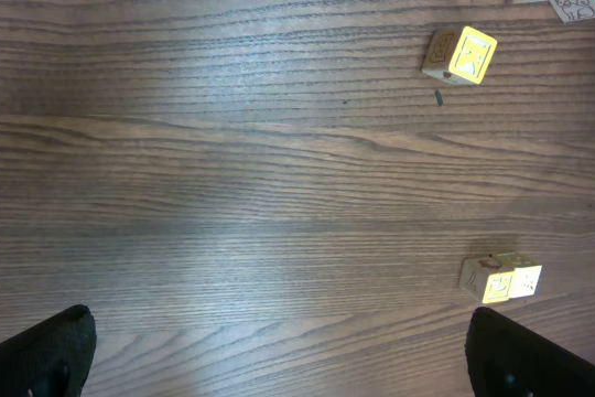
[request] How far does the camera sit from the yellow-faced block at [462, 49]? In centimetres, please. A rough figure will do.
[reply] 23 cm
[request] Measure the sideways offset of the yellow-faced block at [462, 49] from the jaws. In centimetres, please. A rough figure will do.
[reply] Right by 12 cm
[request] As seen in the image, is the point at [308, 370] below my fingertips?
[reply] Yes
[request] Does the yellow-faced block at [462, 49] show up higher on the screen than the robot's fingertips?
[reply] Yes
